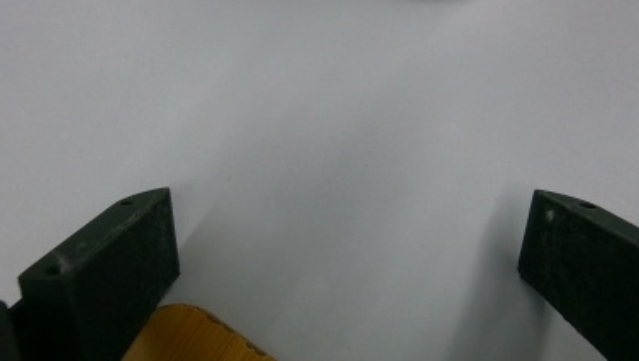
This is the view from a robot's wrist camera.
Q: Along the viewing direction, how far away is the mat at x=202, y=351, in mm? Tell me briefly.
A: The range from the camera to the mat at x=202, y=351 is 81 mm.
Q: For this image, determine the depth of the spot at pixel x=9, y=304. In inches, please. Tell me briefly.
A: The distance from the camera to the spot at pixel x=9, y=304 is 3.7 in.
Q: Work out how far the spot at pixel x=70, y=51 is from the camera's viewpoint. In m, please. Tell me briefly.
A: The spot at pixel x=70, y=51 has a depth from the camera of 0.124 m.
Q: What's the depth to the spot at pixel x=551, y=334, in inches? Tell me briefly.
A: The estimated depth of the spot at pixel x=551, y=334 from the camera is 3.6 in.
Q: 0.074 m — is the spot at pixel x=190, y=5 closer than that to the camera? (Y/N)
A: N
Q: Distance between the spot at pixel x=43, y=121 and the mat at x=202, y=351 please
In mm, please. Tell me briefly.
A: The spot at pixel x=43, y=121 and the mat at x=202, y=351 sit about 90 mm from each other.
